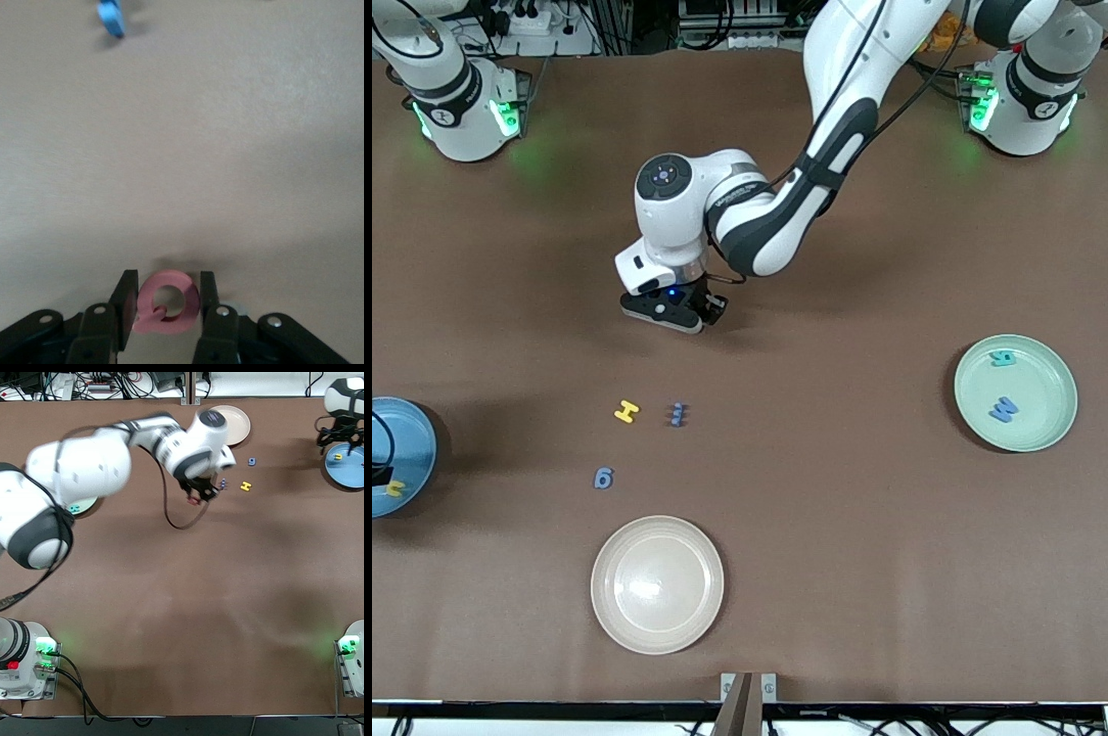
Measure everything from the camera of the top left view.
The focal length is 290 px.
estimated 3D distance, the point at (x=126, y=132) to the point at (x=66, y=197): 5.3 centimeters.
the point at (x=1, y=217) z-depth: 17.7 centimeters.
the point at (x=302, y=72) to the point at (x=109, y=26) straight line: 10.9 centimeters.
the point at (x=109, y=26) depth value: 15.4 centimeters.
lens-to-point at (x=126, y=132) distance: 17.1 centimeters.
the point at (x=74, y=334) to the point at (x=1, y=217) straight line: 10.4 centimeters.
which nearer the point at (x=74, y=334) vs the point at (x=283, y=226): The point at (x=74, y=334).
depth to the point at (x=302, y=72): 16.5 centimeters.
